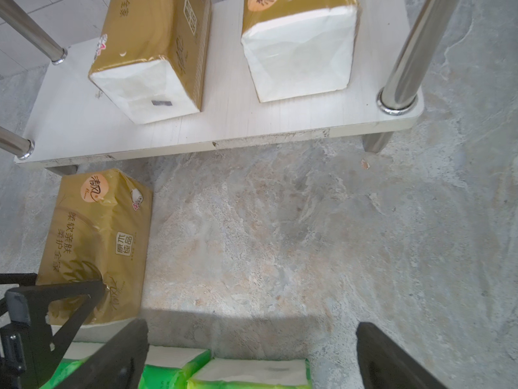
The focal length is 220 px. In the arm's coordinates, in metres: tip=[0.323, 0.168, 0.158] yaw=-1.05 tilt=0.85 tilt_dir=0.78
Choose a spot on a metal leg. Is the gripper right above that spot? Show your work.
Metal leg: pixel (375, 141)
Going straight down, the gripper lands at: (290, 308)
Gap right in the image ≈ 0.100 m
Gap up in the image ≈ 0.156 m
Image right, in the arm's axes = (cos(yaw), sin(yaw)) = (cos(-1.05), sin(-1.05)) = (0.498, -0.867)
Image up, in the arm's axes = (-sin(yaw), cos(yaw)) = (0.867, 0.498)
Move = gap right × image right + gap up × image up = 0.100 × (0.498, -0.867) + 0.156 × (0.867, 0.498) = (0.185, -0.009) m
New position = tip + move = (0.323, 0.168) + (0.185, -0.009) = (0.508, 0.159) m
Distance to move = √(0.185² + (-0.009)²) = 0.185 m
Lined up (within 0.02 m)? 0.185 ≥ 0.02, so no
